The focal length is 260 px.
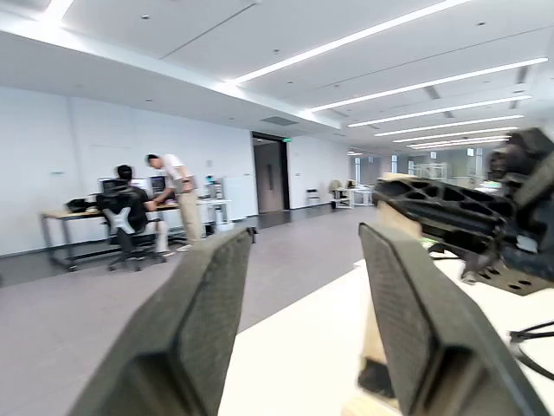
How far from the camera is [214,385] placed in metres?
0.069

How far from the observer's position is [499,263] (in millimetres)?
150

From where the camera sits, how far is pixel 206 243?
0.250 feet

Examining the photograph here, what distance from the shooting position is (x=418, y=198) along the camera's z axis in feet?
0.532

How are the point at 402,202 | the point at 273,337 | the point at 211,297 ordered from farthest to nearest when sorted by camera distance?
1. the point at 273,337
2. the point at 402,202
3. the point at 211,297

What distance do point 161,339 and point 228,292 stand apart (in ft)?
0.075

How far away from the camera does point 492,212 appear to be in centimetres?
15.2

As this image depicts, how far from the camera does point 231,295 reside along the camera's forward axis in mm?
79

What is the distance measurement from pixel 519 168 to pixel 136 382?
0.225 m

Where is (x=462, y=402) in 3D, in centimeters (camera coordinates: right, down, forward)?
(3.1, 3.3, 4.8)

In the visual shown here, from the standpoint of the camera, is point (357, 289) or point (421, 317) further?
point (357, 289)

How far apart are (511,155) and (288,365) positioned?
1.305 ft

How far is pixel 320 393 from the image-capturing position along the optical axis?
365 mm

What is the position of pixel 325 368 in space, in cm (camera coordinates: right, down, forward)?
(5.1, 23.0, 41.0)

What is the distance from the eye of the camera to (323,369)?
0.408 metres

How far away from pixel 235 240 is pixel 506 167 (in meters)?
0.189

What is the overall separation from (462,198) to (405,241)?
0.363 ft

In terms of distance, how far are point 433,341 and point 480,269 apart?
142mm

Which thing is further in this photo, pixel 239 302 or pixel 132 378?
pixel 239 302

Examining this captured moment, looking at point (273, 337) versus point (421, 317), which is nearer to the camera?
point (421, 317)

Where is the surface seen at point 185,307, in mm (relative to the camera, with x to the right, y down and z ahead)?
(-25, 20, 62)

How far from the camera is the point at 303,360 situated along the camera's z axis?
42.9 centimetres

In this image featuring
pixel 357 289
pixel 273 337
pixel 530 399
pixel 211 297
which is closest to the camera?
pixel 530 399
